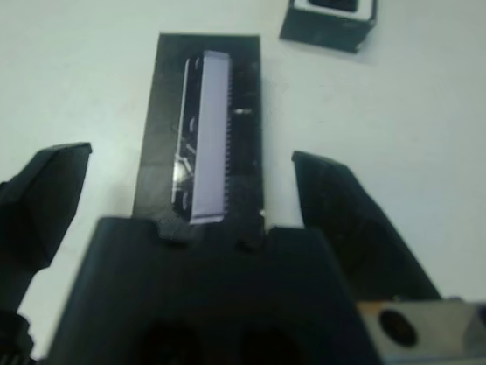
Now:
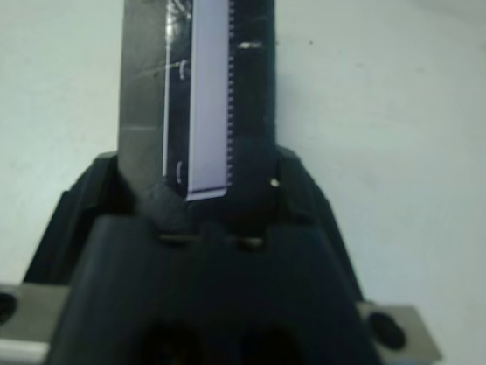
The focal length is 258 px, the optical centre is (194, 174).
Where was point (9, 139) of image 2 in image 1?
[176, 5]
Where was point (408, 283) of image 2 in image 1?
[462, 111]
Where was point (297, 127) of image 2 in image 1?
[392, 13]
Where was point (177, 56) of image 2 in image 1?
moved
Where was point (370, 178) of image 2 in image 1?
[443, 50]
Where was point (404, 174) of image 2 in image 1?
[467, 51]
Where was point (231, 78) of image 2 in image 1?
moved
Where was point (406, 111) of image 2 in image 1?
[471, 15]
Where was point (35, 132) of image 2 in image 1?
[194, 2]
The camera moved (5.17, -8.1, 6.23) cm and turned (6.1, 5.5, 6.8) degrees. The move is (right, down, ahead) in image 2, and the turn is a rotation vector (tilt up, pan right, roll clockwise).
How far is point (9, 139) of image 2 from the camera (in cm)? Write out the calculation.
Same point in image 1: (176, 5)
Lens distortion: small
With the camera's turn undone = (176, 5) rotated by (-6.1, -5.5, -6.8) degrees = (135, 44)
Shift in x = 135 - 9 = 126 px
Pixels from centre = 135 - 194 = -59 px
Depth = (focal length × move right - pixels from centre × move ahead) / shift = (258 × 5.17 - (-59) × 6.23) / 126 = (1333.86 - (-367.57)) / 126 = 1701.43 / 126 = 13.5 cm
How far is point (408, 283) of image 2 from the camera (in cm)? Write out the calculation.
Same point in image 1: (462, 111)
Lens distortion: too large to triangulate
Estimated depth ≈ 10.1 cm
